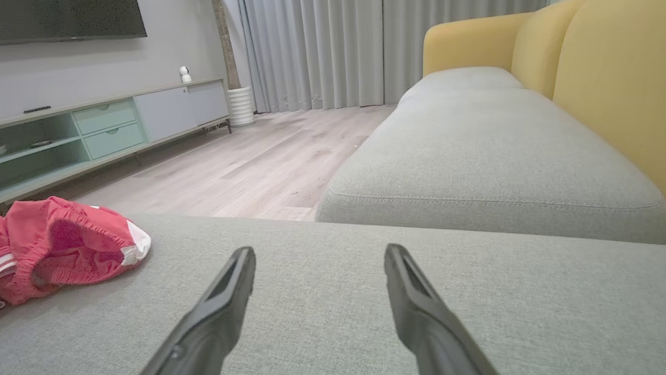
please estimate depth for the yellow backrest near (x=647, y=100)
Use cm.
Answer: 63.3 cm.
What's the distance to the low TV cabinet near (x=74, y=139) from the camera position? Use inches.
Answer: 71.9 in.
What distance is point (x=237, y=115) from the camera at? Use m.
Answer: 3.410 m.
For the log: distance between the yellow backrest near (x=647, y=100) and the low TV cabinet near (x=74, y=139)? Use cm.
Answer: 242.5 cm.
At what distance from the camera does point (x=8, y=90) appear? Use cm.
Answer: 177.1 cm.
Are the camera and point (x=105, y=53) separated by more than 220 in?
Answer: No.
